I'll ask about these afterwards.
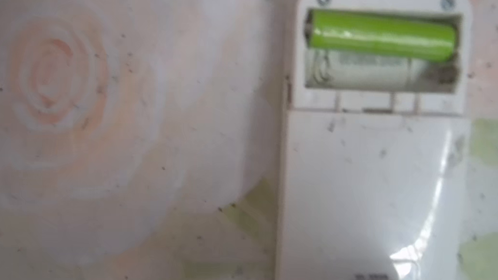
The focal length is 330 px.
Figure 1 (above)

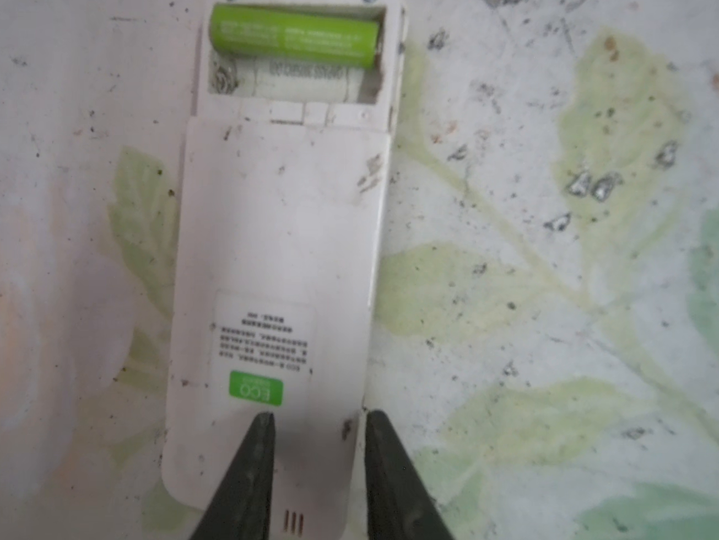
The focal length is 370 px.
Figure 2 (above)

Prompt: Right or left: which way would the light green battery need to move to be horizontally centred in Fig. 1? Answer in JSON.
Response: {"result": "left"}

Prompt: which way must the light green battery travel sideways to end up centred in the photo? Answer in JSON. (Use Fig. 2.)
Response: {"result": "right"}

